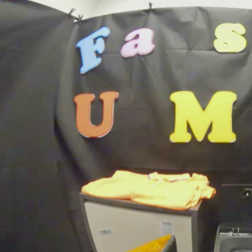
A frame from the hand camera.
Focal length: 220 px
Quick one: depth of the yellow-orange garment at <150, 188>?
A. 143.7 cm
B. 44.4 cm
C. 65.7 cm
D. 97.2 cm
Answer: C
Relative to the camera, is the spot at pixel <213, 40> nearer than the pale cabinet at <136, 232>?
A. Yes
B. No
Answer: B
the spot at pixel <68, 171> or the spot at pixel <112, 191> nearer to camera
A. the spot at pixel <112, 191>
B. the spot at pixel <68, 171>
Answer: A
Give the depth of the spot at pixel <96, 240> relative to the camera.
A. 17.1 cm
B. 33.3 cm
C. 64.8 cm
D. 8.8 cm
Answer: C
how far away is the spot at pixel <201, 65> from the camera in this shot
A. 61.1 cm
B. 33.9 cm
C. 18.8 cm
D. 110.1 cm
Answer: D
Of the two, the spot at pixel <183, 161> and the spot at pixel <59, 133>, which is closest to the camera?
A. the spot at pixel <59, 133>
B. the spot at pixel <183, 161>
Answer: B
How far off is the yellow-orange garment at <150, 188> from the pale cabinet at <136, 232>?
A. 32.4 cm
B. 16.6 cm
Answer: B
